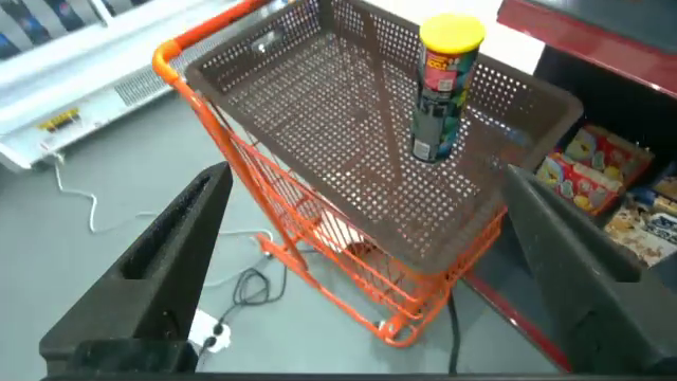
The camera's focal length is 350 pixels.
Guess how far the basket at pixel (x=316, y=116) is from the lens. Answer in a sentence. As far as I can tell, the basket at pixel (x=316, y=116) is 62.2 centimetres from the camera.
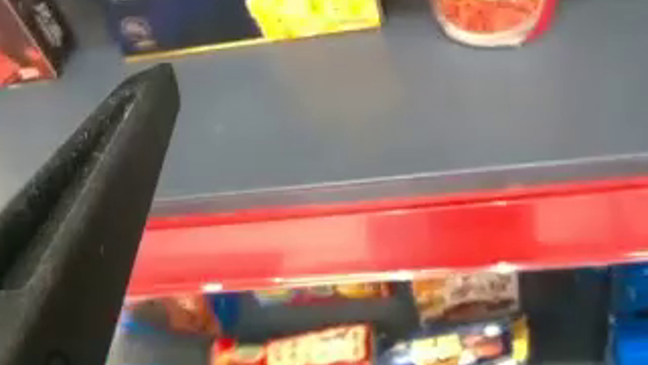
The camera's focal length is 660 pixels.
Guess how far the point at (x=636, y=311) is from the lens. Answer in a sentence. As far as I can tell, the point at (x=636, y=311) is 54.7 centimetres from the camera.
